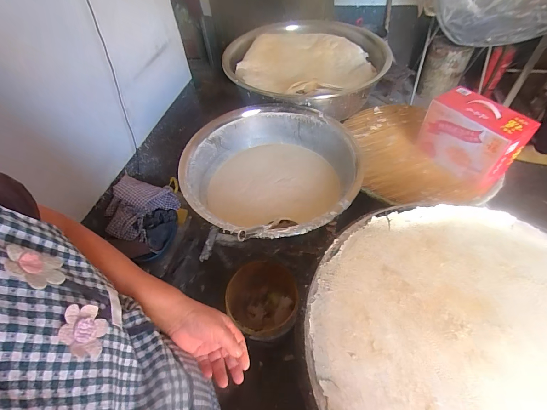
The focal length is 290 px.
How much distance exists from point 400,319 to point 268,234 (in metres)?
0.34

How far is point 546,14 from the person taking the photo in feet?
4.59

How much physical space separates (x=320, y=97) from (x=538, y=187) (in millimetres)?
1633

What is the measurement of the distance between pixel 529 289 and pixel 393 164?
60.6 cm

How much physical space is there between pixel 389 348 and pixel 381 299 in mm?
86

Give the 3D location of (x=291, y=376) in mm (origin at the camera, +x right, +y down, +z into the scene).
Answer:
(68, 660, 1111)

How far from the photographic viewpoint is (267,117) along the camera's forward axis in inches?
42.10

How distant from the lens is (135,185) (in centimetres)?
110.5

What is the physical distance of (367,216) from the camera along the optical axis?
0.69 meters

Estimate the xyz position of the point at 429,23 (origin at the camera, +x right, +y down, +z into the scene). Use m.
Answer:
(1.007, -1.176, 1.865)

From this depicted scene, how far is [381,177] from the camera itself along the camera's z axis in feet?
3.38

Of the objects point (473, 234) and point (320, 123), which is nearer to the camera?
point (473, 234)

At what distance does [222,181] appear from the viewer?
101.2 centimetres

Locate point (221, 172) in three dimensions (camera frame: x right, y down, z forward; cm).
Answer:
(-18.6, -11.7, 103.7)

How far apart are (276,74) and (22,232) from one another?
1139 millimetres

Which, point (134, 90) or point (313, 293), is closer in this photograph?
point (313, 293)

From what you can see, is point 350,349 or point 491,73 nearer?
point 350,349

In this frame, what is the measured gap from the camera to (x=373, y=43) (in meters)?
1.27

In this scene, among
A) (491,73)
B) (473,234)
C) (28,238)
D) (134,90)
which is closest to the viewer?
(28,238)

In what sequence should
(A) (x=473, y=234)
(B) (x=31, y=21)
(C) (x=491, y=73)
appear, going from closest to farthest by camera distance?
(A) (x=473, y=234) → (B) (x=31, y=21) → (C) (x=491, y=73)

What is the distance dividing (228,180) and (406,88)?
5.846 ft

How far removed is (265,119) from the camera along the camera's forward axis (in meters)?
1.07

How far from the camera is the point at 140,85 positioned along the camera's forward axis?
1.36 m
